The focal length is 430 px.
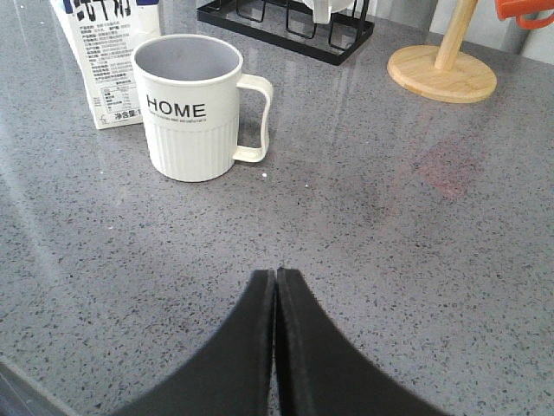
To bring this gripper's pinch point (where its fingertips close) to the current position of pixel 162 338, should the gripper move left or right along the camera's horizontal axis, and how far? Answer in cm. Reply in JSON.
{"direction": "left", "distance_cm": 7.1}

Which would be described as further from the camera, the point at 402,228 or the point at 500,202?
the point at 500,202

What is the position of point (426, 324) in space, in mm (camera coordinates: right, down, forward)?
(100, 83, 281)

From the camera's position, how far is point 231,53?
338mm

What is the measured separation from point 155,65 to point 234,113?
0.08m

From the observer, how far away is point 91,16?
0.34 m

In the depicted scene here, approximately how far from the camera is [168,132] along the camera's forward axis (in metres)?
0.33

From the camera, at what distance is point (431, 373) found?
0.26 m

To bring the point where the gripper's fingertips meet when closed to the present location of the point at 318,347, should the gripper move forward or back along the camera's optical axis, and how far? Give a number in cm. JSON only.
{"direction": "back", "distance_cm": 4.2}

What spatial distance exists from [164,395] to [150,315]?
22.2cm

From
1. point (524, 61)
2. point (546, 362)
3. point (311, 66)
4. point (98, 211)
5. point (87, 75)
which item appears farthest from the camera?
point (524, 61)

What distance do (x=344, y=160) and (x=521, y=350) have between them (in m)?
0.20

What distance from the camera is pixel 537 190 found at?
394mm

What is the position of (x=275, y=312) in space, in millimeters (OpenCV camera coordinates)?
(0, 24, 91)

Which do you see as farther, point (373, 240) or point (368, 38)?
point (368, 38)

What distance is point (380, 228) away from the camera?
342mm

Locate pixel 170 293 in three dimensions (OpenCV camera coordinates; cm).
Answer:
(-6.8, 6.3, 28.2)

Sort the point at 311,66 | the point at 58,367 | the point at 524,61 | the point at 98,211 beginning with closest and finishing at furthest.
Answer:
the point at 58,367
the point at 98,211
the point at 311,66
the point at 524,61

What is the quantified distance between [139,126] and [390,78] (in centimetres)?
30.5

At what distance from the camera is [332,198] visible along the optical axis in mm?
362

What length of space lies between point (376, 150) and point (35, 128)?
0.32 m

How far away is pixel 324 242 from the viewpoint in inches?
12.84

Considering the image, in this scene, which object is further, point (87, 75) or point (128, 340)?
point (87, 75)

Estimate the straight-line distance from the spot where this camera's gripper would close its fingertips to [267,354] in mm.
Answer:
38

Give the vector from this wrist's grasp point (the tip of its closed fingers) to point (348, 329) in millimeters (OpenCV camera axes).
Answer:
(45, 52, 157)

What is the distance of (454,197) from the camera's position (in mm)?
376

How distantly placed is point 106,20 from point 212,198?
166mm
